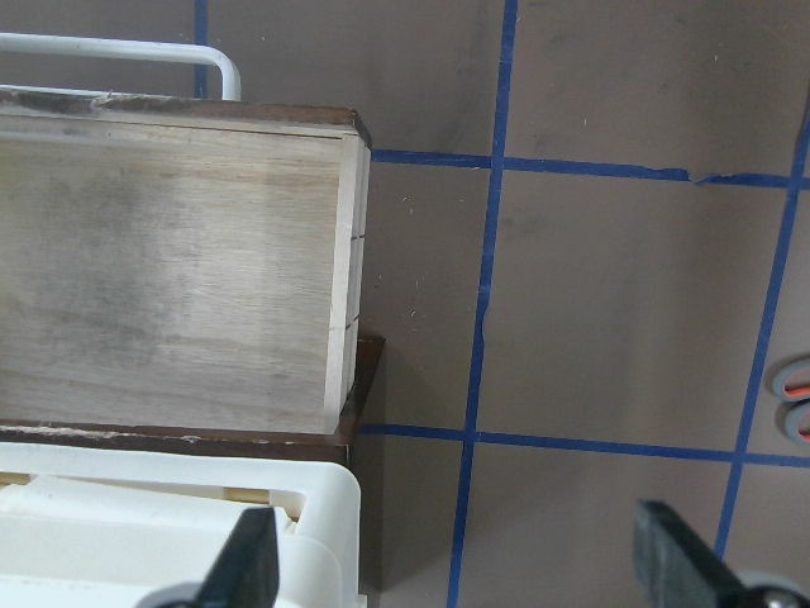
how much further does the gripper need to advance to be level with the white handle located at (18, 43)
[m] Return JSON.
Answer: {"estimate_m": 0.191}
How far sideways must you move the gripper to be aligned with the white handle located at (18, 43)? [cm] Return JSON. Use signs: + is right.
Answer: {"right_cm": -23.7}
